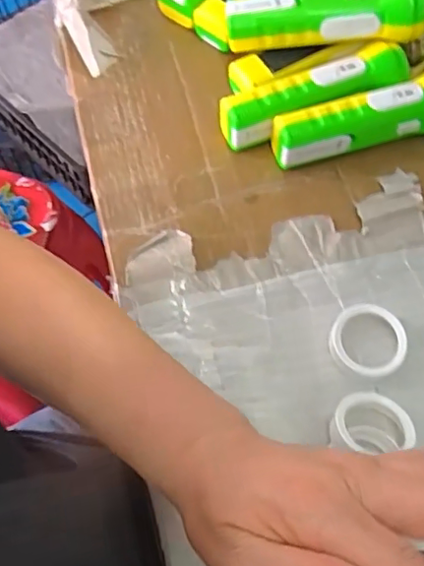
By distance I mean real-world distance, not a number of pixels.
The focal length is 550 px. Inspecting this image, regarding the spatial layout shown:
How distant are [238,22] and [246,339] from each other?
0.834 ft

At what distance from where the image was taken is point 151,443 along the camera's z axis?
27.1 centimetres

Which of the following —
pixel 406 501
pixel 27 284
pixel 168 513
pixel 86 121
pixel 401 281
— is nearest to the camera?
pixel 406 501

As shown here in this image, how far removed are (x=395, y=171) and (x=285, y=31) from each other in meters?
0.143

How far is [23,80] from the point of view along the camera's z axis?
49.64 inches

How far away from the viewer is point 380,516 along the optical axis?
0.203 m

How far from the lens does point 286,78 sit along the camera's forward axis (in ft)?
1.459

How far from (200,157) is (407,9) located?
0.195 metres

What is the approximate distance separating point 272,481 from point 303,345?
0.580 feet

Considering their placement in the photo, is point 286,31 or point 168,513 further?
point 286,31

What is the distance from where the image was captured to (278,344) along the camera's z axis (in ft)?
1.287

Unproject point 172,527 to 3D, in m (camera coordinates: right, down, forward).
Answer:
(-0.024, 0.151, 0.342)

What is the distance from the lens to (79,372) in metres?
0.292

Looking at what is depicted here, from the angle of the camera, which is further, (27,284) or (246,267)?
(246,267)

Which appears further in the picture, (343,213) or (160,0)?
(160,0)

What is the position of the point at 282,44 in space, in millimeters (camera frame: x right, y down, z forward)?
(59, -194, 453)

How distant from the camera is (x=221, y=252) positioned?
0.425 metres

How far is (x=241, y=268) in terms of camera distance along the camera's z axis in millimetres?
419

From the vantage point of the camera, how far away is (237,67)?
473 millimetres

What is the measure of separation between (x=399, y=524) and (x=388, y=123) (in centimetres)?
32.8

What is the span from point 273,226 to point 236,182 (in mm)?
51

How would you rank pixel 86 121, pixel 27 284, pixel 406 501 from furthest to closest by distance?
pixel 86 121
pixel 27 284
pixel 406 501

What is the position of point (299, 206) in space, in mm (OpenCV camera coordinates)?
(71, -61, 442)
